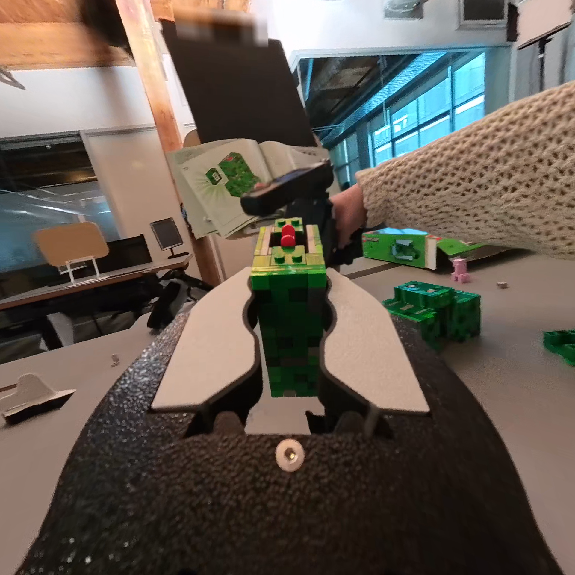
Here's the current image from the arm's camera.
1. depth check: pixel (460,463) vs pixel (142,306), which is farther
[A] pixel (460,463)
[B] pixel (142,306)
[B] pixel (142,306)
2. Depth-wise, pixel (362,370) or pixel (13,48): which comes first?
[A] pixel (13,48)
[B] pixel (362,370)
[B] pixel (362,370)
3. depth of pixel (423,116)
[A] 4.66 metres
[B] 42.03 metres
[C] 9.70 metres
[D] 20.19 metres
[A] 4.66 metres
4. Say which is more distant from the camera: pixel (330,513) or pixel (143,169).
[A] pixel (143,169)
[B] pixel (330,513)
[A] pixel (143,169)
